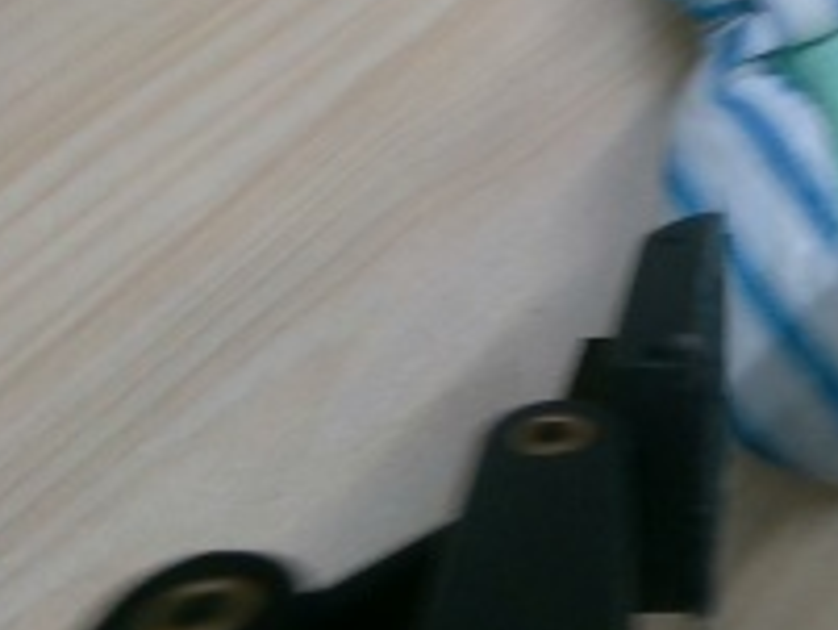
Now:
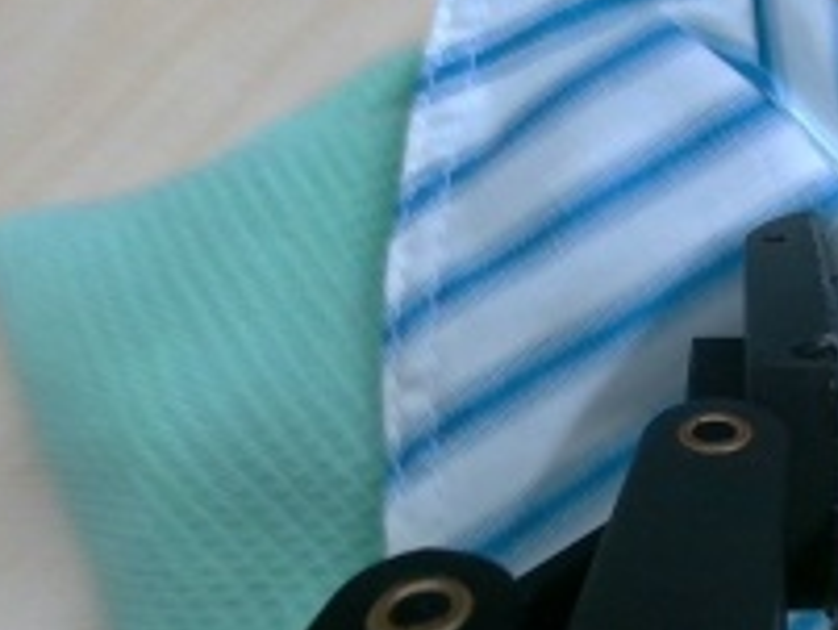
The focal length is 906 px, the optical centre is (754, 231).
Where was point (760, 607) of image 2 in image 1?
on the gripper
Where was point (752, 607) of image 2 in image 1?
on the gripper
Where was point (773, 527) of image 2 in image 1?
on the gripper
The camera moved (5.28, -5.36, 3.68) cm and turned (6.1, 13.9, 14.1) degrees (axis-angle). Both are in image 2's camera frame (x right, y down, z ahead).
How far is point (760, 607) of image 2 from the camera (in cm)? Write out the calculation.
Same point in image 1: it moves with the camera, so can't triangulate
Depth by eye ≈ 5.2 cm
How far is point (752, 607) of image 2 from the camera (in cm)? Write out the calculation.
Same point in image 1: it moves with the camera, so can't triangulate
Depth by eye ≈ 5.2 cm
